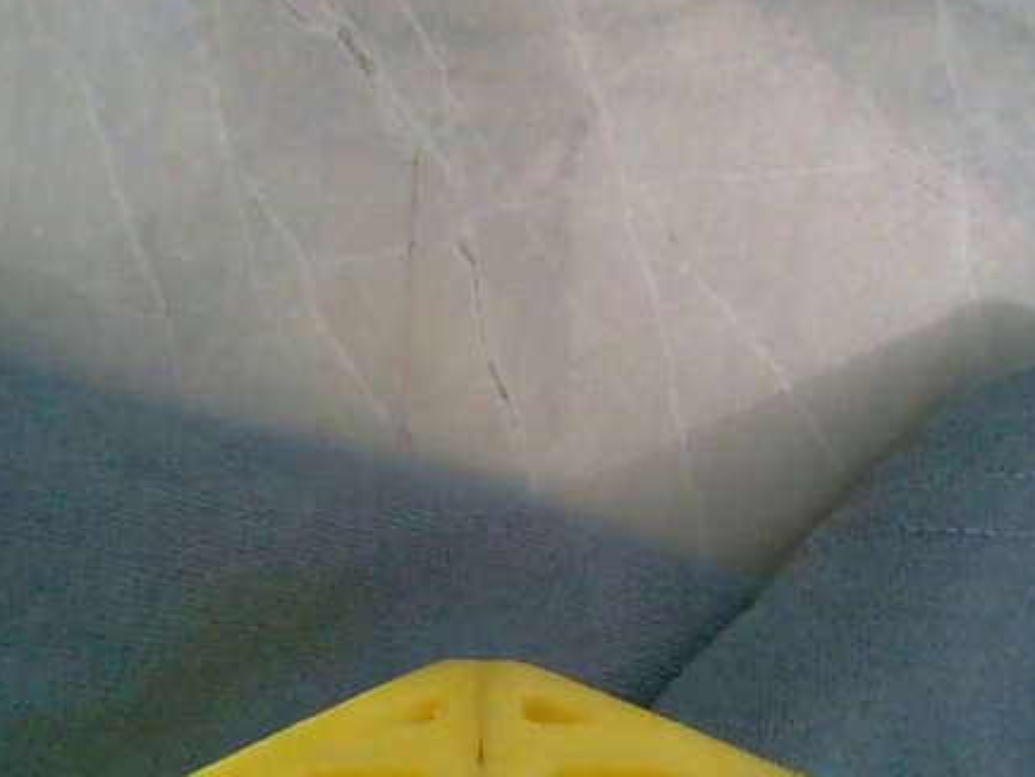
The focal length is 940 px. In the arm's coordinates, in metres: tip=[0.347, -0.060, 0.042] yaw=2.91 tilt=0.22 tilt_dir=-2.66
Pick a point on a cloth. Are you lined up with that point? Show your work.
Cloth: at (8, 572)
Where the gripper would land: (460, 638)
Offset right in the picture: about -0.046 m
Offset up in the picture: about 0.014 m
Picture right, in the arm's axes = (cos(yaw), sin(yaw)) = (cos(2.91), sin(2.91)) = (-0.973, 0.230)
Picture up, in the arm's axes = (-sin(yaw), cos(yaw)) = (-0.230, -0.973)
Move = offset right * picture right + offset up * picture up = -0.046 * (-0.973, 0.230) + 0.014 * (-0.230, -0.973) = (0.042, -0.024) m
Goal = tip + move = (0.347, -0.060) + (0.042, -0.024) = (0.389, -0.084) m
Distance to move = sqrt(0.042^2 + (-0.024)^2) = 0.048 m
Lined up (within 0.02 m)? 0.048 >= 0.02, so no
